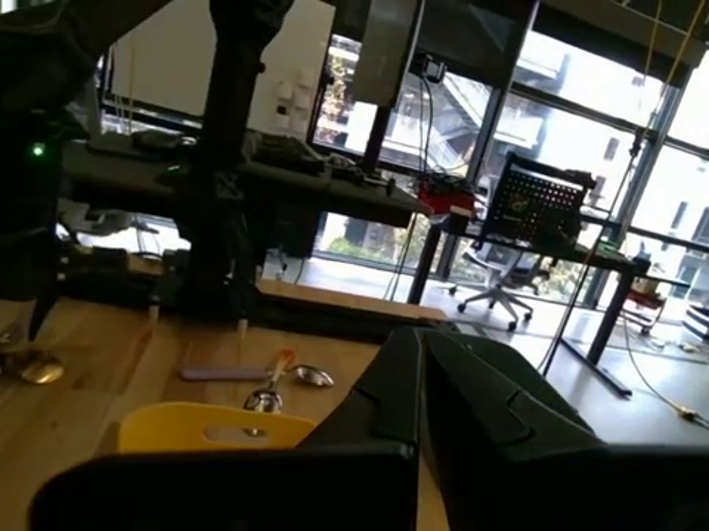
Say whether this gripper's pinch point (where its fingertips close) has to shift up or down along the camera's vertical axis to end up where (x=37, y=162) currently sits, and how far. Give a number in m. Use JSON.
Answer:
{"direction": "up", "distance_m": 0.102}

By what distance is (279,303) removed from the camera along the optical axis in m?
0.706

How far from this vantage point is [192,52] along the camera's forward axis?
2750 millimetres

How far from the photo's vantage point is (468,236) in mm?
2392

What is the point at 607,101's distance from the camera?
363.9 cm

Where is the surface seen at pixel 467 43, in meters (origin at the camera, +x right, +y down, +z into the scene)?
(0.821, -1.610, 3.387)

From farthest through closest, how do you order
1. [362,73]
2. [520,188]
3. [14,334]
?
1. [520,188]
2. [362,73]
3. [14,334]

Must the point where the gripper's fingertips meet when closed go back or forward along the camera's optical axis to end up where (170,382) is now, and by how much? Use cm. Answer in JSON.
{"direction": "forward", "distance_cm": 37.4}

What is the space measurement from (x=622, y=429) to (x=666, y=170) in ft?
8.860

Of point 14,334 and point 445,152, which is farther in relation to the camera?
point 445,152

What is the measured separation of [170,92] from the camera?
9.223 ft

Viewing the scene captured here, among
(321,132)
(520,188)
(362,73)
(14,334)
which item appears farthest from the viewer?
(321,132)

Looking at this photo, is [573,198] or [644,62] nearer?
[573,198]

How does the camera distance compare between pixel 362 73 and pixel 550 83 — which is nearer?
pixel 362 73

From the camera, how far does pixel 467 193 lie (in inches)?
103.78

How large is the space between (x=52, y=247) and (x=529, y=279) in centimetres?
337.9

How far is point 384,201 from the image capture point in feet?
3.510

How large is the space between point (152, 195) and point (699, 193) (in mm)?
4766

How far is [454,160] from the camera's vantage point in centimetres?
363.0

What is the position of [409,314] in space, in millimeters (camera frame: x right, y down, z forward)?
(94, 83, 791)

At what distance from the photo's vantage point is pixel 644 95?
3.638m

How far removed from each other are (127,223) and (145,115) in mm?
1020

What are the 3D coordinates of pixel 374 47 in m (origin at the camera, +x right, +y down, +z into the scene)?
(0.049, -0.515, 1.121)

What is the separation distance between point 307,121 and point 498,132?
4.972 feet

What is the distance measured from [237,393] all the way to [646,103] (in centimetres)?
428.6

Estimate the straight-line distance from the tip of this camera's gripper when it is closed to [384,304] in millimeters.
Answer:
710

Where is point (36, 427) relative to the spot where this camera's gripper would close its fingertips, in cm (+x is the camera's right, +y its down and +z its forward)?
(-26.7, 10.8, 27.8)
